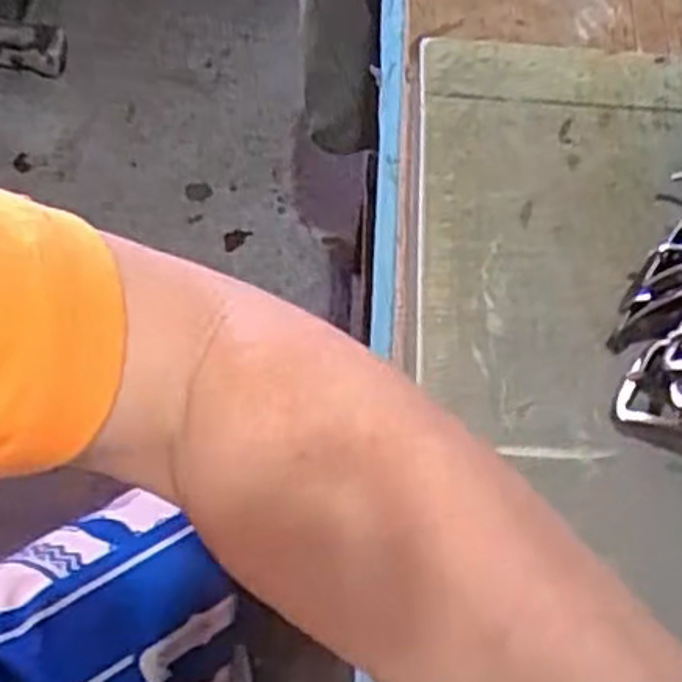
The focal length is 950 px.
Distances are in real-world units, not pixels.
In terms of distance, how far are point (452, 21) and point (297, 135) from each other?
0.967m

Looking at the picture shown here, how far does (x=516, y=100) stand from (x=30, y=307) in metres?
0.253

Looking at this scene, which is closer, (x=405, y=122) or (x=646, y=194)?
(x=646, y=194)

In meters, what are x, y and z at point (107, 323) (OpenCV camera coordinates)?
(-0.063, -0.005, 0.269)

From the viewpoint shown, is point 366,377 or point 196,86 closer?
point 366,377

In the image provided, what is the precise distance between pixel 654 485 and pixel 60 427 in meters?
0.208

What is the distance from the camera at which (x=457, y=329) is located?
37.3 centimetres

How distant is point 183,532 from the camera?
0.559 meters

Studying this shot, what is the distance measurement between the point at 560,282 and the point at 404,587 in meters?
0.169

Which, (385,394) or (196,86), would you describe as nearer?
(385,394)

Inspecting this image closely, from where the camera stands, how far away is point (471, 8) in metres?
0.482

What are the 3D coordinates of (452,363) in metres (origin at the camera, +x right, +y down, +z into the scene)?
(0.044, 0.008, 0.366)

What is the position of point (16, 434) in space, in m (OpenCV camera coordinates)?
(-0.085, 0.024, 0.262)

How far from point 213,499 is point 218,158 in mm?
1267

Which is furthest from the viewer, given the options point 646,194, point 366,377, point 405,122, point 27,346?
point 405,122

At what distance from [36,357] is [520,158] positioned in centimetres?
23.7

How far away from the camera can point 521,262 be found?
1.279 ft

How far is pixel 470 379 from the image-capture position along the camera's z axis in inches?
14.26

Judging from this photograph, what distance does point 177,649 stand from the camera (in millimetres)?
536

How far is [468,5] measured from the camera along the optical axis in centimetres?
48.3

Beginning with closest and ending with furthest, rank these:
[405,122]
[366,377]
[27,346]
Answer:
[27,346] < [366,377] < [405,122]

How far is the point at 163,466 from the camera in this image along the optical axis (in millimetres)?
302

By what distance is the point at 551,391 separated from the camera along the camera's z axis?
14.20 inches
